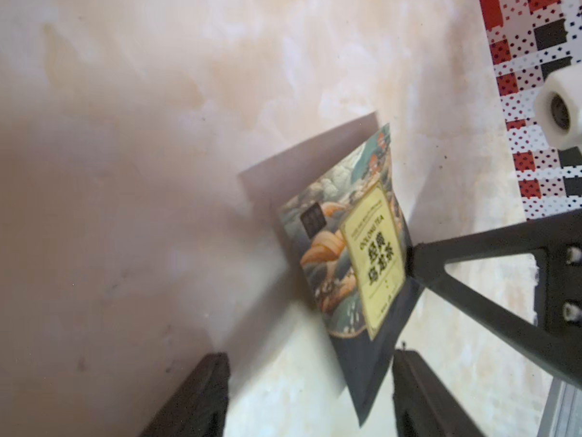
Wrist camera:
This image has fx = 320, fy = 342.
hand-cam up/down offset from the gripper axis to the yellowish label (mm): up 5
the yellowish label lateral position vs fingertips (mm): right 28
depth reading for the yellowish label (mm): 145
